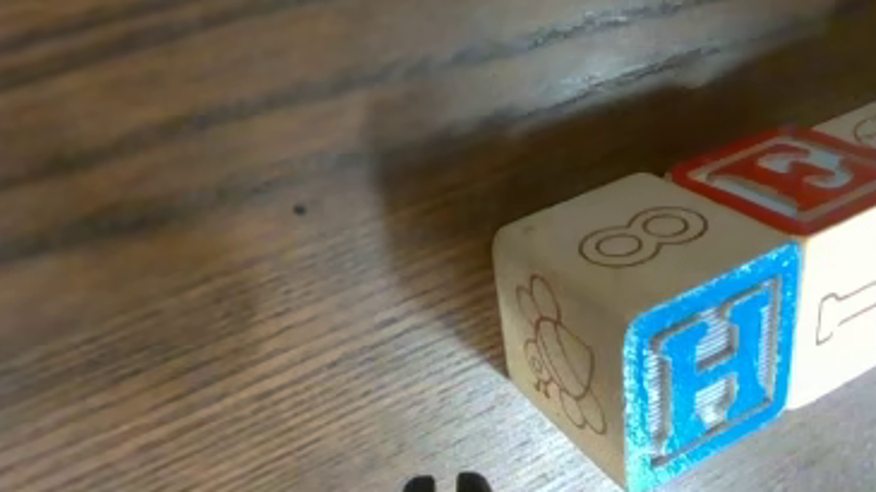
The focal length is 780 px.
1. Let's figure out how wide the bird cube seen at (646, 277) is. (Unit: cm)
The breadth of the bird cube seen at (646, 277) is about 4.4 cm.
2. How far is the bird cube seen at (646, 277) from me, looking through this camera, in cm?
The distance between the lens and the bird cube seen at (646, 277) is 10.0 cm.
